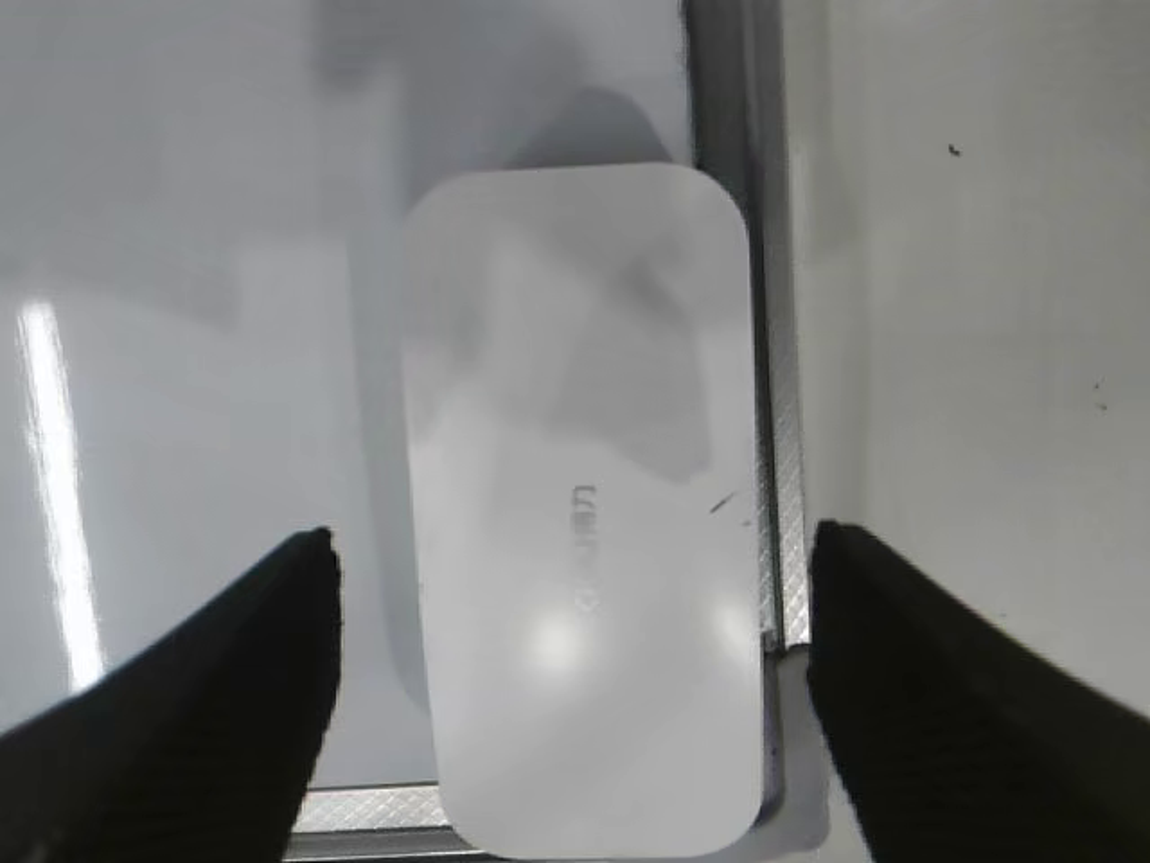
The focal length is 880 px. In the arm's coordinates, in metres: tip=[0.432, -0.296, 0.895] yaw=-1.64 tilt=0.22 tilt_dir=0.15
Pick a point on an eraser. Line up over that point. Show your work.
Eraser: at (575, 522)
Going straight down, the gripper lands at: (575, 507)
Offset right in the image ~ 0.000 m
Offset up in the image ~ -0.003 m
Image right, in the arm's axes = (cos(yaw), sin(yaw)) = (cos(-1.64), sin(-1.64)) = (-0.069, -0.998)
Image up, in the arm's axes = (-sin(yaw), cos(yaw)) = (0.998, -0.069)
Move = offset right * image right + offset up * image up = 0.000 * (-0.069, -0.998) + (-0.003) * (0.998, -0.069) = (-0.003, 0.000) m
Goal = tip + move = (0.432, -0.296) + (-0.003, 0.000) = (0.429, -0.296) m
Distance to move = sqrt((-0.003)**2 + 0.000**2) = 0.003 m
Lined up before moving (within 0.02 m)? 0.003 < 0.02, so yes
